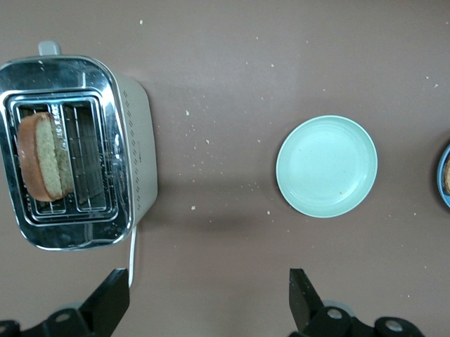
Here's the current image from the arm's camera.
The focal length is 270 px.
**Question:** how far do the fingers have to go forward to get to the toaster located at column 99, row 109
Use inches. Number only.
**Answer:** 7.0

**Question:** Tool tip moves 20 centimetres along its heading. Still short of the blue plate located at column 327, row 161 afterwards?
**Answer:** yes

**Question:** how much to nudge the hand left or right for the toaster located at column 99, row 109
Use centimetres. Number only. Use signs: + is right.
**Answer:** -14.6

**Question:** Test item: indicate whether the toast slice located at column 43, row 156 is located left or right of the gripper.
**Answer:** left

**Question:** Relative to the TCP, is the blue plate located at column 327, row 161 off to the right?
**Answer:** yes

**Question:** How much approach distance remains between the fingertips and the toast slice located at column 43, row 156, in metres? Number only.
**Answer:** 0.147

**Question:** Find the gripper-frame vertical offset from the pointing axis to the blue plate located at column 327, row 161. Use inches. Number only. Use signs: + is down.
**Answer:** -1.9

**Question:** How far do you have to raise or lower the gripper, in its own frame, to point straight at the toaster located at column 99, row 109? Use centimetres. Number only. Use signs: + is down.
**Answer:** -12.3

